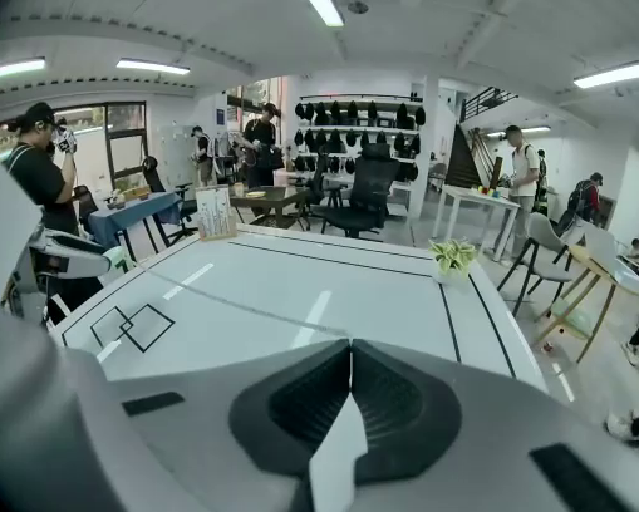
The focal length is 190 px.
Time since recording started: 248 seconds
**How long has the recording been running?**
The recording has been running for 248 seconds.

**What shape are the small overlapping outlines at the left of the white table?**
They are squares, turned to look like diamonds.

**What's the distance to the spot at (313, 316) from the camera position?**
0.9ft

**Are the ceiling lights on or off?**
The ceiling lights are on.

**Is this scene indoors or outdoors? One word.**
Indoors.

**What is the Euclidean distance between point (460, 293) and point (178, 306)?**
1.6ft

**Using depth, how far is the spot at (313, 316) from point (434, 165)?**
17.1ft

